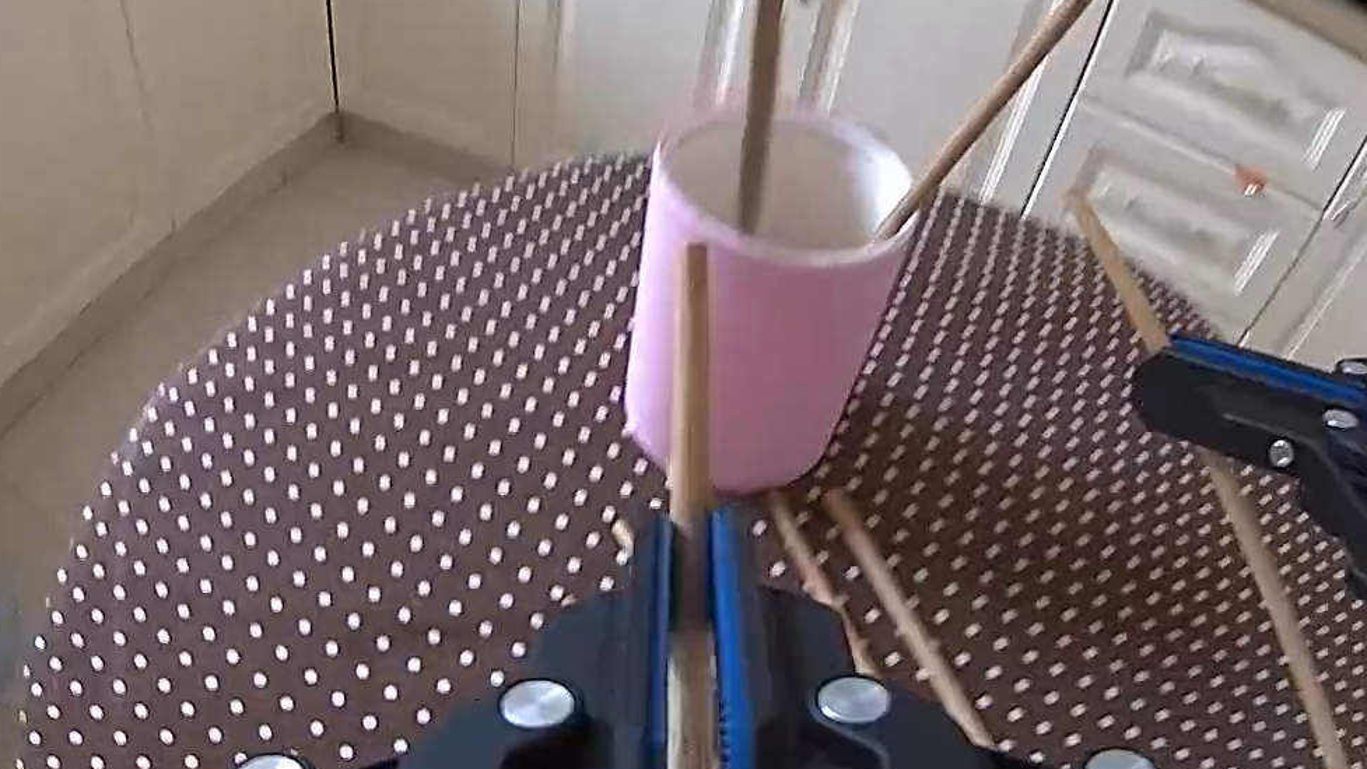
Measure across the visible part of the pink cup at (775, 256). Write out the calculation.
Physical size ≈ 13.4 cm
Endpoints: (746, 493), (794, 112)
Size in the image = √((794 - 746)² + (493 - 112)²) = 384 px
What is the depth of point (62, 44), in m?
0.884
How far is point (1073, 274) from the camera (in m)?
0.414
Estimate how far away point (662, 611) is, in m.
0.094
